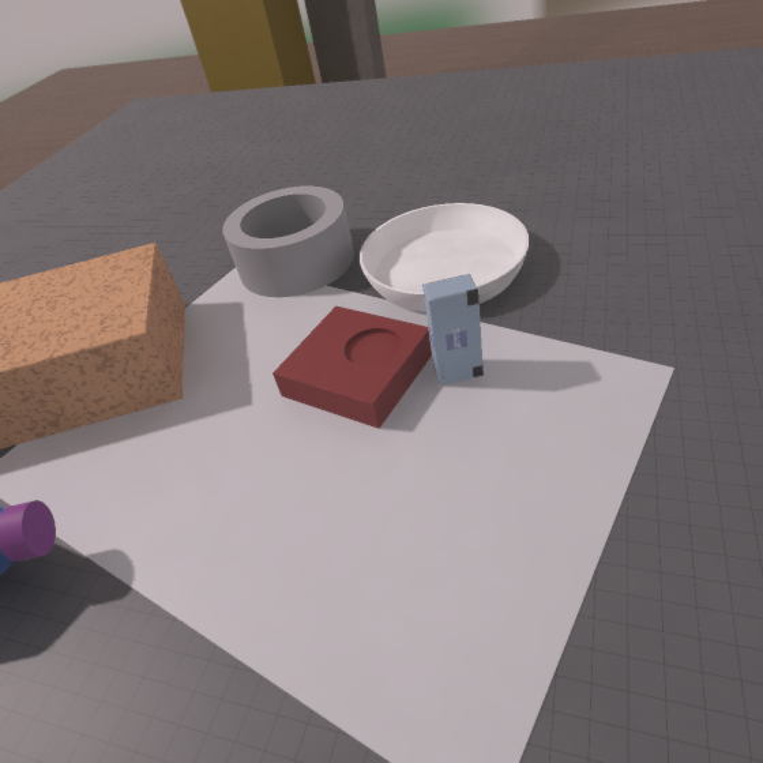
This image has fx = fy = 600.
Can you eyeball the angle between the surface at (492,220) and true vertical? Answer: About 19 deg.
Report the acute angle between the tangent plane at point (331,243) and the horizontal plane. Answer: About 90 deg.
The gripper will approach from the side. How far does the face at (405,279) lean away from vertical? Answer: About 90 deg.
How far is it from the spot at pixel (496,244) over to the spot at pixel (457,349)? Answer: About 169 mm.
